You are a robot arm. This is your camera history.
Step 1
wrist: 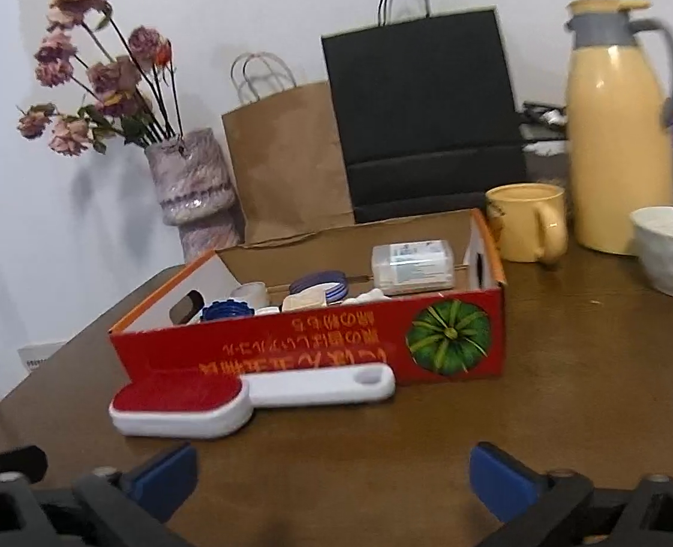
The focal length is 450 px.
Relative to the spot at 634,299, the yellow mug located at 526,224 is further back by 11.3 centimeters.
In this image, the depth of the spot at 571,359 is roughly 29.7 centimeters.
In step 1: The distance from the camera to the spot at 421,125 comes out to 58.6 centimeters.
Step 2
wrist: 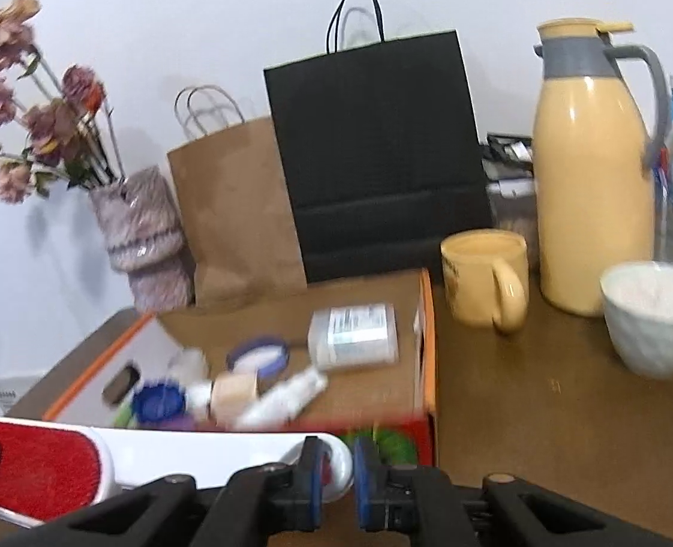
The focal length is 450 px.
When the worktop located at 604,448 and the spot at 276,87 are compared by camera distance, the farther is the spot at 276,87.
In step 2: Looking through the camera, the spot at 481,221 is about 53.9 centimeters away.
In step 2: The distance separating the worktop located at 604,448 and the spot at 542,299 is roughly 24.8 centimeters.
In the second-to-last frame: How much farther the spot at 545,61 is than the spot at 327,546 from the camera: 40.0 centimeters.
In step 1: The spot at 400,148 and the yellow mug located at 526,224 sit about 21.9 centimeters from each other.
